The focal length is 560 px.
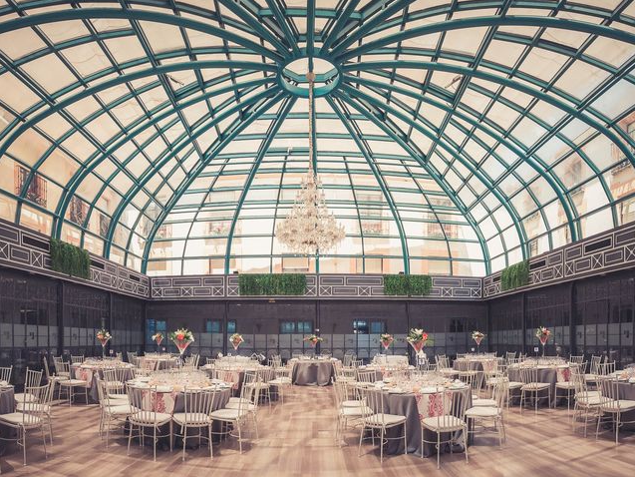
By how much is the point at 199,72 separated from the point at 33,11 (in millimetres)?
4503

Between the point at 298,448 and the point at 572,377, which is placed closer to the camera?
the point at 298,448

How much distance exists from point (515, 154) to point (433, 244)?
6893 millimetres

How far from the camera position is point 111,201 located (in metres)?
18.7

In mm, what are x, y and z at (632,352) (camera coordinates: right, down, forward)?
(7300, 2646, 13007)

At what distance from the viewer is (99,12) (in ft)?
32.6

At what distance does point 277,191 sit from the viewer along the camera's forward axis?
21.9 m

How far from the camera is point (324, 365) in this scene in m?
17.0

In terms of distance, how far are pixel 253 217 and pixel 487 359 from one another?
10.8 metres

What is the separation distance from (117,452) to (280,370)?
7597 mm

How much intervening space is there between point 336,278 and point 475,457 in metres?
14.2

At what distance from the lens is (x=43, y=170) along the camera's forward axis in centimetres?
1457

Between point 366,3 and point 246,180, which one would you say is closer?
point 366,3

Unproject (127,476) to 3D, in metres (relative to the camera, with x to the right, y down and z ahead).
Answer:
(-2.34, 2.92, 6.88)

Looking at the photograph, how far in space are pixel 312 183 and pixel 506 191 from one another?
400 inches

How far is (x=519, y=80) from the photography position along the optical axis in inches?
526

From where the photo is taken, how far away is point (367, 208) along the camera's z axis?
2210 cm

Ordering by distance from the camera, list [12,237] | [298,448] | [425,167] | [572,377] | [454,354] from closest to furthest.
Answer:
[298,448] → [572,377] → [12,237] → [425,167] → [454,354]

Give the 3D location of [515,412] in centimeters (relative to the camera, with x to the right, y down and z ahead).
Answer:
(410, 359, 1159)

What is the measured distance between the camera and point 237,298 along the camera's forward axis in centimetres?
2193

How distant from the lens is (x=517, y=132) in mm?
15669

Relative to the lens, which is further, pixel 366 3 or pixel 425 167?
pixel 425 167

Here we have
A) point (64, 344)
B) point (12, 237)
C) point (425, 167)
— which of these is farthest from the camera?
point (425, 167)
